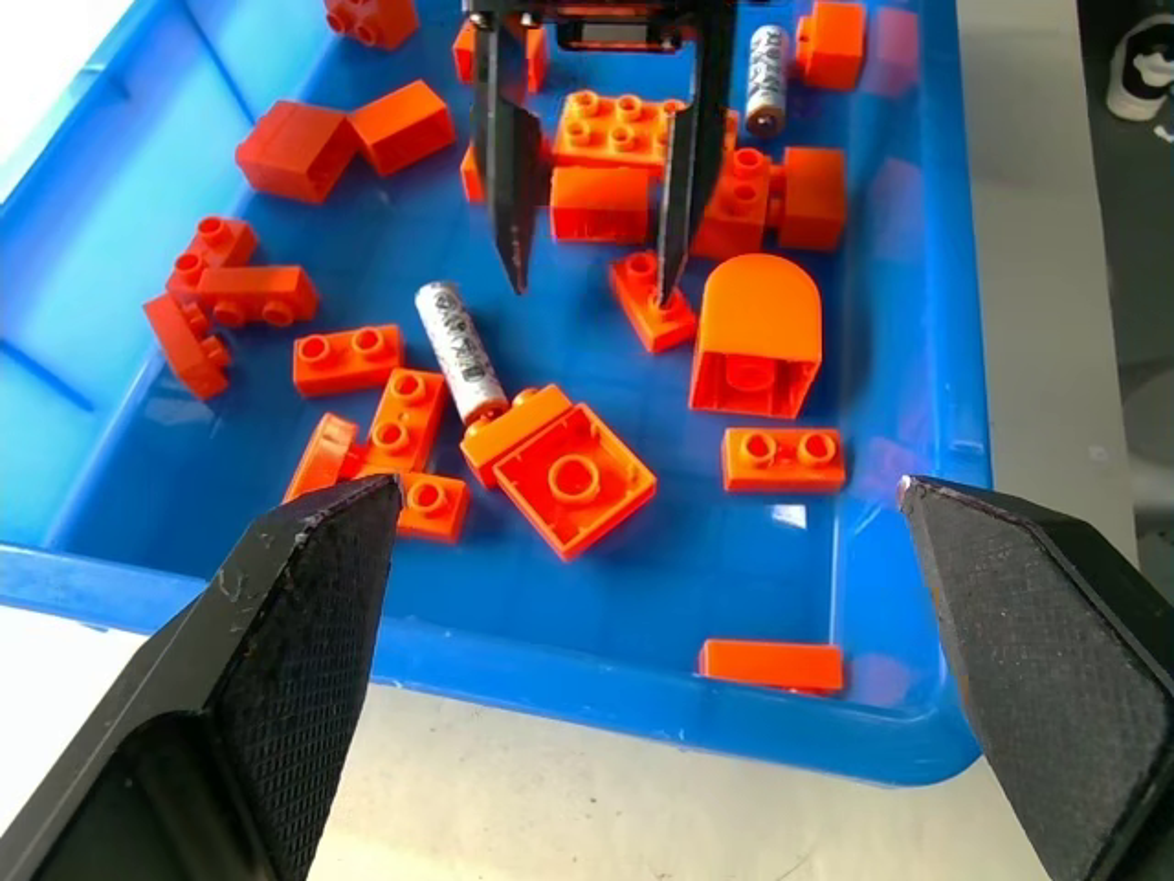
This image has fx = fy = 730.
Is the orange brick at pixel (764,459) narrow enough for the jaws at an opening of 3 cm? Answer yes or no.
yes

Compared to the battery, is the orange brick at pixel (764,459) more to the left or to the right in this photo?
right

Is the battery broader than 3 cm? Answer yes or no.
no

